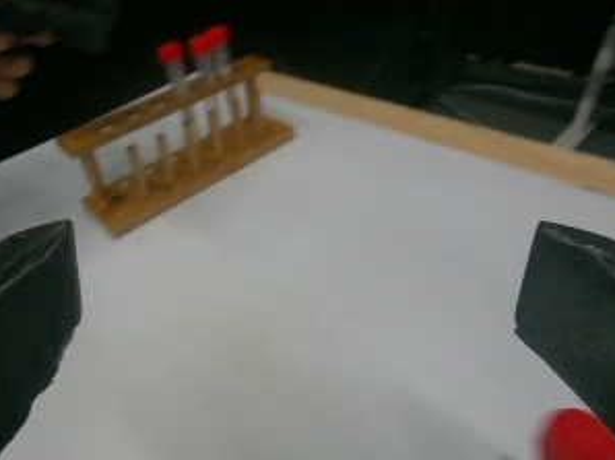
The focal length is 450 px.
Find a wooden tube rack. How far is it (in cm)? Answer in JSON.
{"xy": [124, 201], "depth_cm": 43.7}
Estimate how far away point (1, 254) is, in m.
0.07
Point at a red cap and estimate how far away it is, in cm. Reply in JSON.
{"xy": [168, 52], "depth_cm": 42.2}
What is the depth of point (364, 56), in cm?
159.2
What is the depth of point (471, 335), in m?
0.30
